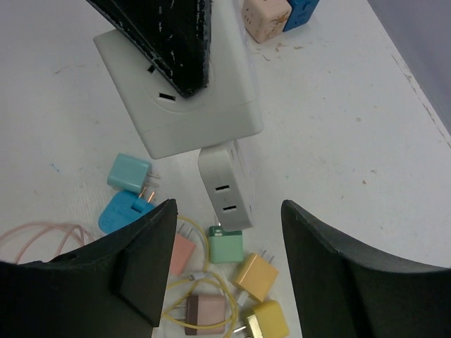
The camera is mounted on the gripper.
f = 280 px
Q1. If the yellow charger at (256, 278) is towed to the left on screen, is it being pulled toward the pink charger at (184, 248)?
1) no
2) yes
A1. 2) yes

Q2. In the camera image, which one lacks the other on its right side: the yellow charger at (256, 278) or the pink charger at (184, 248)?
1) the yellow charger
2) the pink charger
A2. 1) the yellow charger

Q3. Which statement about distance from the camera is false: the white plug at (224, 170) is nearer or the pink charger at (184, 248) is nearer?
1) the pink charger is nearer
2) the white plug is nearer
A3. 1) the pink charger is nearer

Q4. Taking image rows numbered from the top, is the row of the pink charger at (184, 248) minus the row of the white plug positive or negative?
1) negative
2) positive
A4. 2) positive

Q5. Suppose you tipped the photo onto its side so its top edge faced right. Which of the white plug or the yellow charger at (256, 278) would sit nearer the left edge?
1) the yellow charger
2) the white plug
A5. 1) the yellow charger

